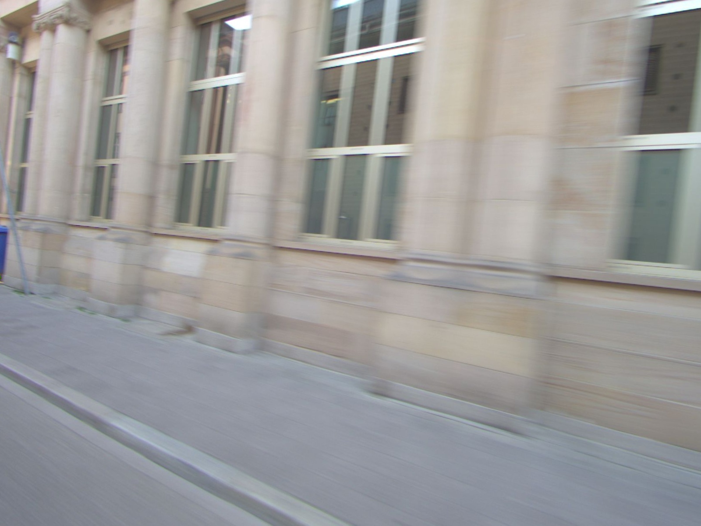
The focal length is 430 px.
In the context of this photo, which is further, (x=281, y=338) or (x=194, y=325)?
(x=194, y=325)

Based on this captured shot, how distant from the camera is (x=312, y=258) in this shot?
5983 millimetres

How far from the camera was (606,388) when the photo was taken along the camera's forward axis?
400cm

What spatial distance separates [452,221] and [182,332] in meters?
4.74

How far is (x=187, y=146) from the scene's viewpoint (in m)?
8.19

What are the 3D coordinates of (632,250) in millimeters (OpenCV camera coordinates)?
(2813, -119, 4370)

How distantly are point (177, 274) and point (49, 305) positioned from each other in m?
3.00

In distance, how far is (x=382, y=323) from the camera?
15.7 feet

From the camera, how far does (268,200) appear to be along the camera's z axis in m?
6.25

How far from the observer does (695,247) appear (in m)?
4.12

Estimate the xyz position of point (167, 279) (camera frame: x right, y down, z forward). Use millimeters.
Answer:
(-3152, 281, 7373)

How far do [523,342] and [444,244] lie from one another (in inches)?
48.2

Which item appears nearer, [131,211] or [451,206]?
[451,206]

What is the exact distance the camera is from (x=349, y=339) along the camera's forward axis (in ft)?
17.8

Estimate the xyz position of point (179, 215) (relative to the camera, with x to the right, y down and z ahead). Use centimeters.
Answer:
(-322, -86, 811)

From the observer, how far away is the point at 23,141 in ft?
37.8

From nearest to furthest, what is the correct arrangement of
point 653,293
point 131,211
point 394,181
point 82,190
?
point 653,293 < point 394,181 < point 131,211 < point 82,190

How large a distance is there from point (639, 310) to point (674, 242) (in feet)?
2.53

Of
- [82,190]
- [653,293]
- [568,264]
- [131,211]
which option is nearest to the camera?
[653,293]

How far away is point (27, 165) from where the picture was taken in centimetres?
967

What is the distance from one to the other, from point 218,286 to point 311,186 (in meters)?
1.97

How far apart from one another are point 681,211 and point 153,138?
7867 mm

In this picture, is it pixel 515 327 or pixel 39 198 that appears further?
pixel 39 198
